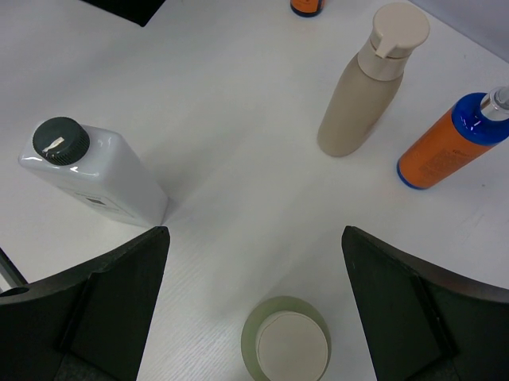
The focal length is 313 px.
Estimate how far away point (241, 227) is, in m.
0.389
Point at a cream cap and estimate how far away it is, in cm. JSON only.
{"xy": [286, 345], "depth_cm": 20.3}
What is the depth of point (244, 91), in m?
0.458
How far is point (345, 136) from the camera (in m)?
0.376
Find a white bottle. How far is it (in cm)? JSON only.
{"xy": [96, 179], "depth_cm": 23.8}
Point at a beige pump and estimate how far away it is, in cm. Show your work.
Pixel: (369, 80)
Edge pixels: (347, 66), (395, 94)
Size in the image = sqrt((395 - 347)^2 + (94 - 66)^2) = 56 px
Physical size: about 5.7 cm
Distance = focal length * physical size / size in the image = 313 * 5.7 / 56 = 31.9 cm
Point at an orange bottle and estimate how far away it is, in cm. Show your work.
Pixel: (445, 152)
Edge pixels: (444, 115), (473, 160)
Size in the image = sqrt((473 - 444)^2 + (160 - 115)^2) = 54 px
Physical size: about 5.7 cm
Distance = focal length * physical size / size in the image = 313 * 5.7 / 54 = 33.0 cm
